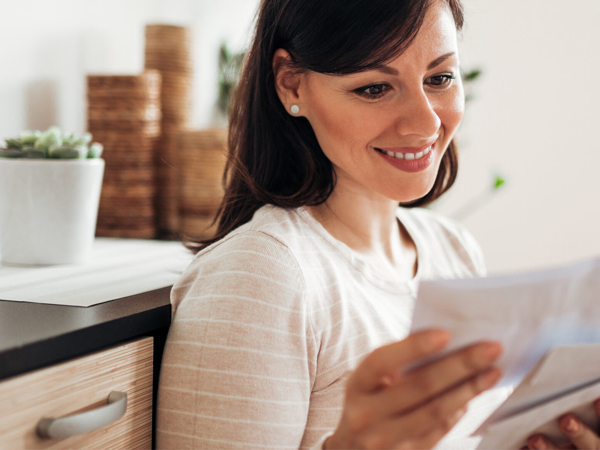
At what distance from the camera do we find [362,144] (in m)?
0.93

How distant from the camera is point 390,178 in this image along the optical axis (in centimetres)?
94

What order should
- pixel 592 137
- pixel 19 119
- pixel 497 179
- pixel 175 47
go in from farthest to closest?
1. pixel 592 137
2. pixel 497 179
3. pixel 175 47
4. pixel 19 119

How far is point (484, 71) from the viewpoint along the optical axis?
3.11m

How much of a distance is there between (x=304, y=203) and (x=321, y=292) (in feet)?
0.58

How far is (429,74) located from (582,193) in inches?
93.4

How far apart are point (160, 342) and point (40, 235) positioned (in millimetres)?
402

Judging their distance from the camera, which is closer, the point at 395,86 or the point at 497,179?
the point at 395,86

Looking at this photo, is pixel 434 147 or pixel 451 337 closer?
pixel 451 337

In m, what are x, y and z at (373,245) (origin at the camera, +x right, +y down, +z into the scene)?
(0.11, 0.03, 1.05)

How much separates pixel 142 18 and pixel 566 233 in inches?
82.8

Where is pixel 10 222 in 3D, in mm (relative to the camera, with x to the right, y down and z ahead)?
(-448, -4, 1148)

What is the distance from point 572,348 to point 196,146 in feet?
3.97

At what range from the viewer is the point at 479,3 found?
3.04 metres

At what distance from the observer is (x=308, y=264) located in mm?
851

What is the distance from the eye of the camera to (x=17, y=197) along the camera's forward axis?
1.15 m

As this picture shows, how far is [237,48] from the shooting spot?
2.22 metres

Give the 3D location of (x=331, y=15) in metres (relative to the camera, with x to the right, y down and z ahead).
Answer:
(0.04, -0.26, 0.87)

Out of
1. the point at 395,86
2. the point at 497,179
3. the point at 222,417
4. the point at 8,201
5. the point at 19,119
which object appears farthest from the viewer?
the point at 497,179

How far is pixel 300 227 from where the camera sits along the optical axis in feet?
3.03

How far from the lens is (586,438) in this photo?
0.65 meters

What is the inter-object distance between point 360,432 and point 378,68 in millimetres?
463
